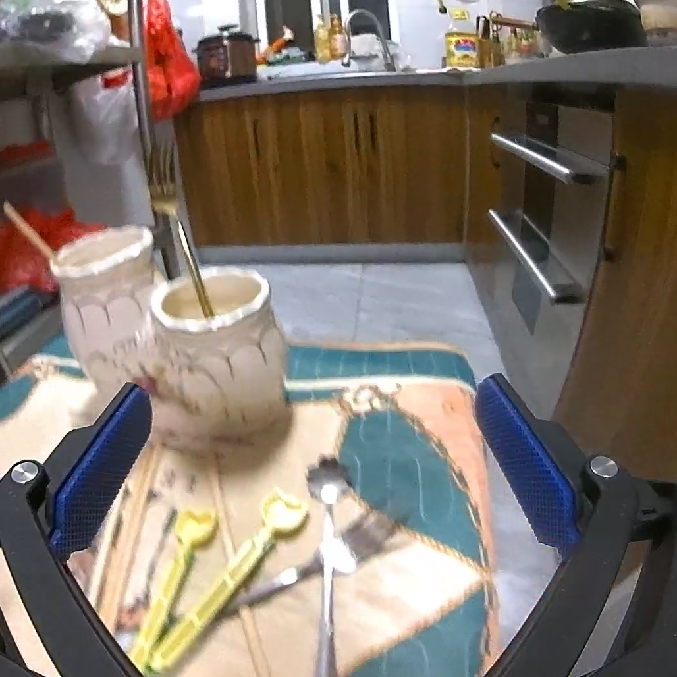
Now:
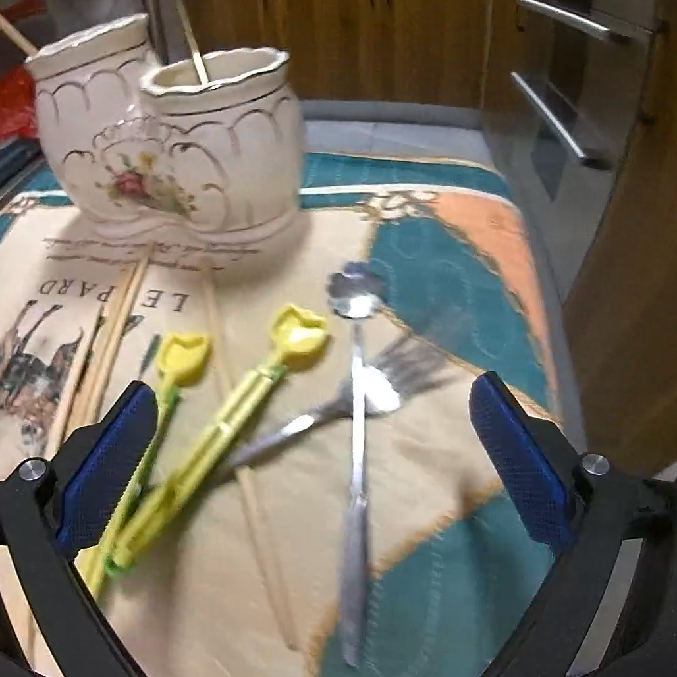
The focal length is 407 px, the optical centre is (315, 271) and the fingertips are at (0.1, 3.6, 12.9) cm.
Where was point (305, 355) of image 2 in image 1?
[289, 531]
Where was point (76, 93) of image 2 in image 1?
[98, 311]
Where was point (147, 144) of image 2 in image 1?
[159, 360]
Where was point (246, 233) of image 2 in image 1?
[242, 428]
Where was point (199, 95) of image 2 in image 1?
[202, 335]
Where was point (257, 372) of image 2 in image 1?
[253, 541]
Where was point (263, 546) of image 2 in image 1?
[258, 659]
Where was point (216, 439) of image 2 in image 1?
[224, 589]
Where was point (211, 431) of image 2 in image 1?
[220, 583]
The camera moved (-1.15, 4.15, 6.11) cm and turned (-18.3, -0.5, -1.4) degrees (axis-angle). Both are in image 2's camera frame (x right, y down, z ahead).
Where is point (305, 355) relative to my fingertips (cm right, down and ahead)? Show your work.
Match in image 1: (289, 531)
Lens distortion: too large to triangulate
Depth by eye ≈ 17.2 cm
Right of the camera = (x - centre x) * depth / focal length = (305 - 315) * 17.2 / 407 = -0.4 cm
Down from the camera = (y - centre y) * depth / focal length = (355 - 271) * 17.2 / 407 = 3.5 cm
Offset = (right, down, depth) - fingertips = (-0.4, 3.5, 17.2) - (0.1, 3.6, 12.9) = (-0.5, -0.1, 4.3) cm
Between the fingers? no
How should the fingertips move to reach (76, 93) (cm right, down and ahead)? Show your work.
Match in image 1: (98, 311)
Lens distortion: too large to triangulate
Depth by eye ≈ 17.7 cm
Right of the camera ≈ -13.0 cm
Down from the camera ≈ -9.6 cm
Offset = (right, down, depth) - fingertips = (-13.0, -9.6, 17.7) - (0.1, 3.6, 12.9) = (-13.1, -13.2, 4.8) cm
Between the fingers? no
